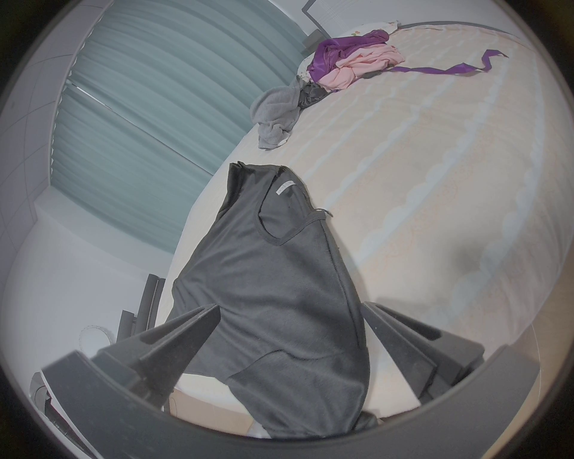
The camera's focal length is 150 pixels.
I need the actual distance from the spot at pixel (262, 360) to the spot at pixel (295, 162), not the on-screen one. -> About 30.8 cm
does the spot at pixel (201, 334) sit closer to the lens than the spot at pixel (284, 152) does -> Yes
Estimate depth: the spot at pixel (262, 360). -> About 12.7 cm
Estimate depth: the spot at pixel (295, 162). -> About 28.5 cm
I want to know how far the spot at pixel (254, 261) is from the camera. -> About 22.4 cm
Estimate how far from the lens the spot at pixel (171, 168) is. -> About 142.0 cm
